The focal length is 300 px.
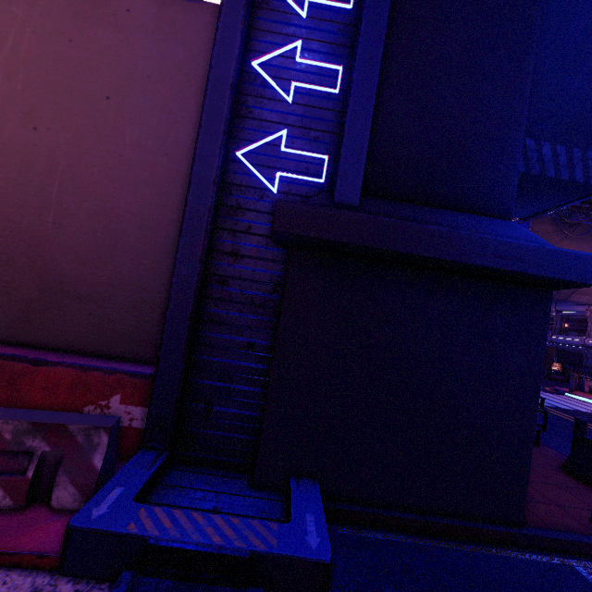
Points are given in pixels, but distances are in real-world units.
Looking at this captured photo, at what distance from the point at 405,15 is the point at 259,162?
11.3 feet

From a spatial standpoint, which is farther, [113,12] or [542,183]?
[542,183]

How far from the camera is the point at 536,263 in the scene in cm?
402

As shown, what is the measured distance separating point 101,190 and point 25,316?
2.40m

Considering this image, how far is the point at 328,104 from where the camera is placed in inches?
183

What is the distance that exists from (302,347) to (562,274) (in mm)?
3679

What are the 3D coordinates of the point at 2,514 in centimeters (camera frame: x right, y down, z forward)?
(-304, 227, 307)

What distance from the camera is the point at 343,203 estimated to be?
438 cm

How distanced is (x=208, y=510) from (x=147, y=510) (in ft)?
2.49

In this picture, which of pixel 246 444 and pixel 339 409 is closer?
pixel 339 409

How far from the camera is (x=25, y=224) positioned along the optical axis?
4840 millimetres

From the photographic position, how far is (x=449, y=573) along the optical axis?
3414 millimetres

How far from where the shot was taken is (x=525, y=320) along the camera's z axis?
4.28 m

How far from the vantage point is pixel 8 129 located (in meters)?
4.83

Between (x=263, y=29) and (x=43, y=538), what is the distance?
707cm

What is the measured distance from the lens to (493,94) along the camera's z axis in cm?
482

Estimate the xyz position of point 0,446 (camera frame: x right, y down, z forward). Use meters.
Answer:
(-3.23, 1.64, 3.23)

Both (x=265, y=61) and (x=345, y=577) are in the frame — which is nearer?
(x=345, y=577)

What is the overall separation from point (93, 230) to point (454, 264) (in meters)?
5.63

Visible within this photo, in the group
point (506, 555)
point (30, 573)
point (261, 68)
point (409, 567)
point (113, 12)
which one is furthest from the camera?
point (113, 12)

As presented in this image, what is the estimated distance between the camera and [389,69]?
15.6 feet

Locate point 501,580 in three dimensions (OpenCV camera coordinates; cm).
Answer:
(239, 330, 343)

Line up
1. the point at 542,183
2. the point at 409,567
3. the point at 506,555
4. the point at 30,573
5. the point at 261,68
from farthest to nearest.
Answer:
the point at 542,183 > the point at 261,68 > the point at 506,555 > the point at 409,567 > the point at 30,573
